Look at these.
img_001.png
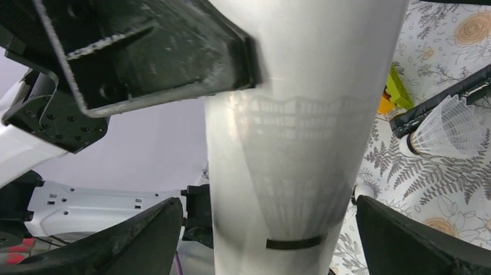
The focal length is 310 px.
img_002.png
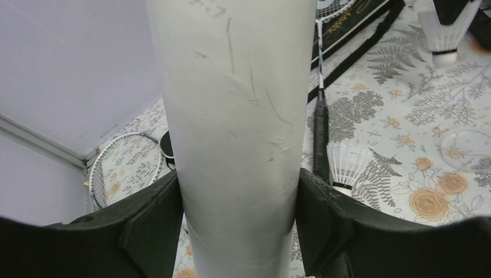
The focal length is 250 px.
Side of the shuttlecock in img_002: right.
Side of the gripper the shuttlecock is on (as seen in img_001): right
